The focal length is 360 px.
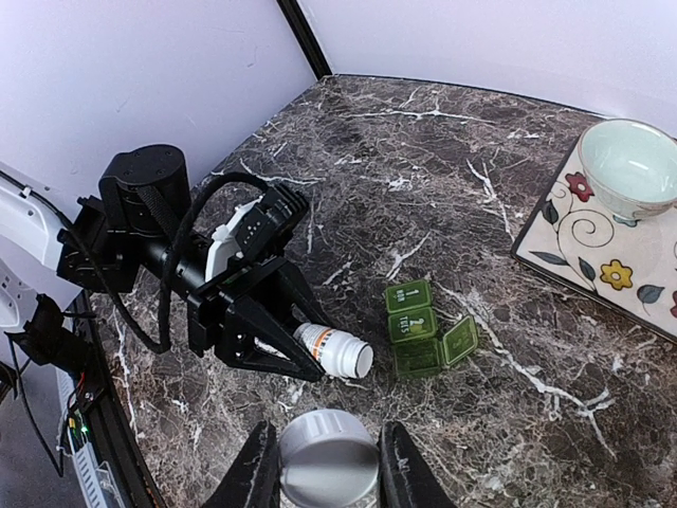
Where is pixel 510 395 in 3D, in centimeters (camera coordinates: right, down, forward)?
(14.4, 11.1, 24.9)

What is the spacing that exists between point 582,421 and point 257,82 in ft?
2.643

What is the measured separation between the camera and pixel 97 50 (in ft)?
1.604

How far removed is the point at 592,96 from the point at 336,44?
1.750 ft

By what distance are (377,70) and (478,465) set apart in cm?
71.6

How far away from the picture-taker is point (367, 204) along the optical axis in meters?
0.445

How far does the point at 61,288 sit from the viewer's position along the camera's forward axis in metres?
0.610

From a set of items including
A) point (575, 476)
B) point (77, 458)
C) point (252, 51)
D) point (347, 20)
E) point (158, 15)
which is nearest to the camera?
point (575, 476)

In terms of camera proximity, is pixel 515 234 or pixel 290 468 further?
pixel 515 234

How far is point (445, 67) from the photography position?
21.96 inches

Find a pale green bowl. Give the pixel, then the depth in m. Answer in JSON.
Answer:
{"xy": [634, 168], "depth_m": 0.266}

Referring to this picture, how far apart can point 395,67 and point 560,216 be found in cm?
48.2

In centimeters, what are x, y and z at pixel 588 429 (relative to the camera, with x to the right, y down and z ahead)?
(19.7, 13.2, 20.3)

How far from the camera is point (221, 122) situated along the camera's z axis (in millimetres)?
713

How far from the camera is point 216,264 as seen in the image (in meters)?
0.252

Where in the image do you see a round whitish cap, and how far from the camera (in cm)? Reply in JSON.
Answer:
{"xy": [329, 470], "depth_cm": 8.4}

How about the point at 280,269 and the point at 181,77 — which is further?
the point at 181,77

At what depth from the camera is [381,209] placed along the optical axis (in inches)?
17.02

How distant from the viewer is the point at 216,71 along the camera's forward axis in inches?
25.94
